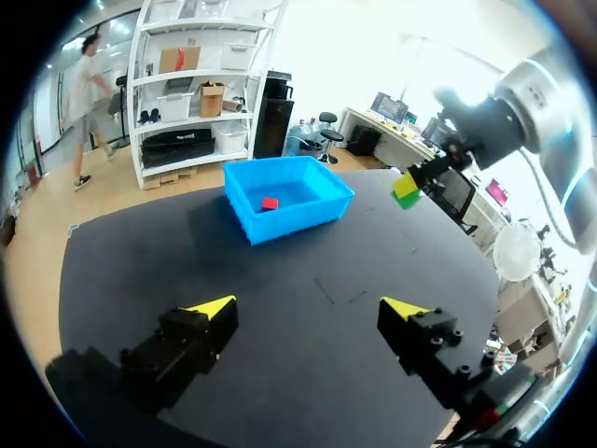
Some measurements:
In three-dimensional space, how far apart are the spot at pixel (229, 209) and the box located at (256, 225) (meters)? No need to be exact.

0.12

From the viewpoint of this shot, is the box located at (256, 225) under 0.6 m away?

Yes.

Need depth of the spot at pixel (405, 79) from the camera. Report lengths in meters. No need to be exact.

2.25

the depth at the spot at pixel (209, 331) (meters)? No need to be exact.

0.07

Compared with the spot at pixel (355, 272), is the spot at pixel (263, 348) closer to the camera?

Yes.

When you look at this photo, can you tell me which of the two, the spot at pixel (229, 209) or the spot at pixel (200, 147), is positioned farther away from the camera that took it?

spot at pixel (200, 147)

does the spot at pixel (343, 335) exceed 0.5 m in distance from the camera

No.

